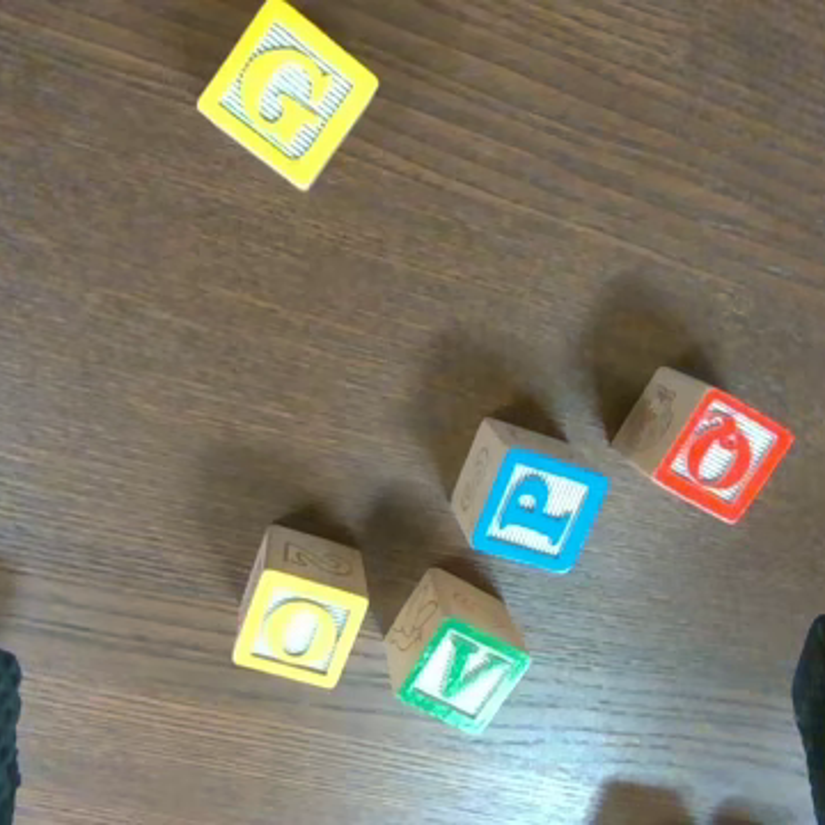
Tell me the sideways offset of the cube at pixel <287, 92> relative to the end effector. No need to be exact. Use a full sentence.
For the fingers to line up with the cube at pixel <287, 92>, the hand should shift 2 cm to the left.
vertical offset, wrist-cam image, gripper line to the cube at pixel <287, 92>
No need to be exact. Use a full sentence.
Aligning the fingers with the cube at pixel <287, 92>, as seen in the wrist camera, takes a vertical move of 6 cm up.
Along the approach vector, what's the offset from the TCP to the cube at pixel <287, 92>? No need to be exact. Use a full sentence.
The forward offset of the cube at pixel <287, 92> from the gripper's fingertips along the gripper's axis is 11 cm.
